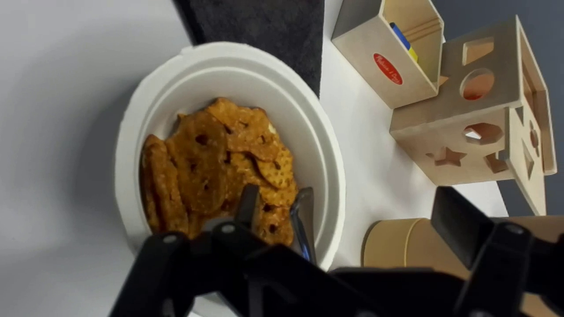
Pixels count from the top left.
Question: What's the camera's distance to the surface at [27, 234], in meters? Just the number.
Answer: 0.16

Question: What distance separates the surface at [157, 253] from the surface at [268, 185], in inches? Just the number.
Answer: 5

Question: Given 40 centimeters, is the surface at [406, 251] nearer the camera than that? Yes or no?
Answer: Yes.

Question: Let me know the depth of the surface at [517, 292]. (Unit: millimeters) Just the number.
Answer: 79

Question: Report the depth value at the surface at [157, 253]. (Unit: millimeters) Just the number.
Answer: 100

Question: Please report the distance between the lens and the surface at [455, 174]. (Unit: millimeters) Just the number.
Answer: 439

